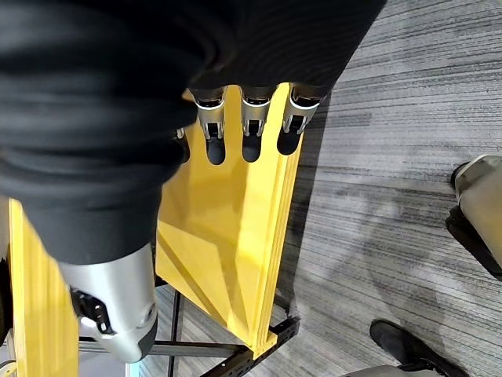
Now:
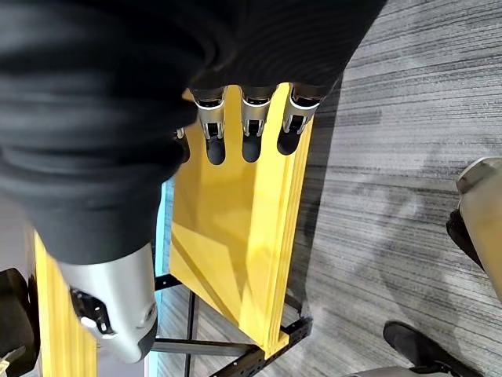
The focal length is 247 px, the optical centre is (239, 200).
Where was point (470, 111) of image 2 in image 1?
[456, 116]
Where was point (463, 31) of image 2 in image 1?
[451, 38]
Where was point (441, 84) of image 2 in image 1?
[430, 88]
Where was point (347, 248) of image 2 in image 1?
[335, 248]
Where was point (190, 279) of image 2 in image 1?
[177, 278]
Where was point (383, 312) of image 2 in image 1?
[370, 310]
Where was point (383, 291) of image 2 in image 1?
[370, 290]
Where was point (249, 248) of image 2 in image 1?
[240, 247]
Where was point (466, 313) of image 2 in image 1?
[450, 311]
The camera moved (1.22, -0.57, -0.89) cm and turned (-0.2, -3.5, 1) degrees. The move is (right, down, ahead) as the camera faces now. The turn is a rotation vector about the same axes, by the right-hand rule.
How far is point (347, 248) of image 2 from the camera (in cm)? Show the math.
Match in image 1: (335, 248)
Lens distortion: small
Corrected for the turn = (335, 248) rotated by (0.2, 3.5, -1) degrees = (354, 246)
Parallax in x = 354 − 347 = 7 px, too small to triangulate
Depth by eye ≈ 57.6 cm
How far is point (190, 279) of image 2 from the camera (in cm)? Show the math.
Match in image 1: (177, 278)
Lens distortion: small
Corrected for the turn = (177, 278) rotated by (0.2, 3.5, -1) degrees = (194, 277)
Parallax in x = 194 − 190 = 4 px, too small to triangulate
Depth by eye ≈ 70.8 cm
